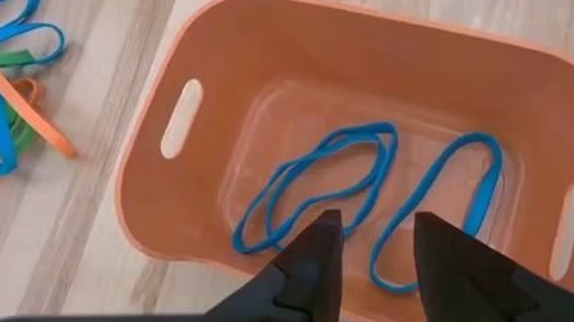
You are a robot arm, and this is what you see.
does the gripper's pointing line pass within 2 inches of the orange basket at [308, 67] Yes
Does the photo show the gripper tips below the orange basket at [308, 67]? Yes
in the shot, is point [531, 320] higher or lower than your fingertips Lower
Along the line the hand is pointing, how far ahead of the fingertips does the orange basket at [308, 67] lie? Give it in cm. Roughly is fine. 10 centimetres
